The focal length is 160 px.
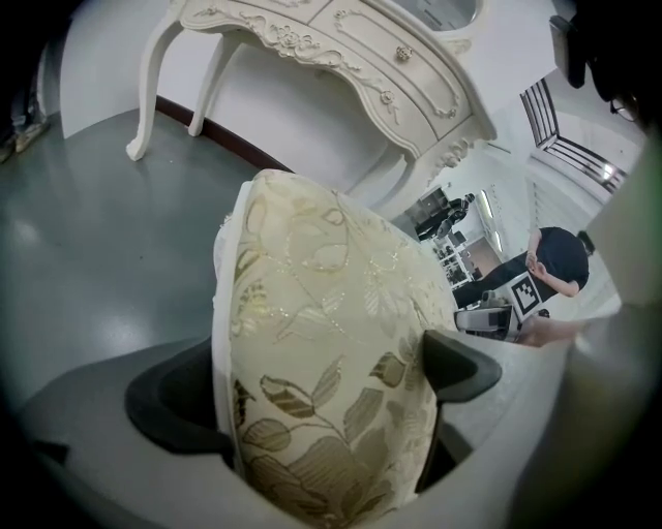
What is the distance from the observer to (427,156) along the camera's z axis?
30.3cm

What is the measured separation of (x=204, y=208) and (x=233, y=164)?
0.344 metres

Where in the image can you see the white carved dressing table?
(341, 42)

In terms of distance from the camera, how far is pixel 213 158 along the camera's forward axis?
0.583m

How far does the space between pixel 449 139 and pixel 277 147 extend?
742 mm

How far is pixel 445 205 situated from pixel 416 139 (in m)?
4.441

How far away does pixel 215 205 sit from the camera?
51.6 centimetres

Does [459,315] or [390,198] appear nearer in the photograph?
[459,315]

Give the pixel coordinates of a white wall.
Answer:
(280,114)

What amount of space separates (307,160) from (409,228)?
9.021 ft

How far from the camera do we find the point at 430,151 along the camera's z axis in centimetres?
29.3

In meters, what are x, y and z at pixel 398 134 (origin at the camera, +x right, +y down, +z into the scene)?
(0.148, -0.281, 0.269)

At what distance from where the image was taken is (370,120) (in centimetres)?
25.9

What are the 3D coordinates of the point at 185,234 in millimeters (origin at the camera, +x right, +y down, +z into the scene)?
(-480, -96, 403)

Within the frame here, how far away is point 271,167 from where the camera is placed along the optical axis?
0.741 meters

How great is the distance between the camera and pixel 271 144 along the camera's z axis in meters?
0.651

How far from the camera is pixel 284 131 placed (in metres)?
0.605

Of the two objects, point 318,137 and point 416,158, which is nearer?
point 416,158

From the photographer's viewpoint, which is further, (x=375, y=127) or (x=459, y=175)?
(x=459, y=175)
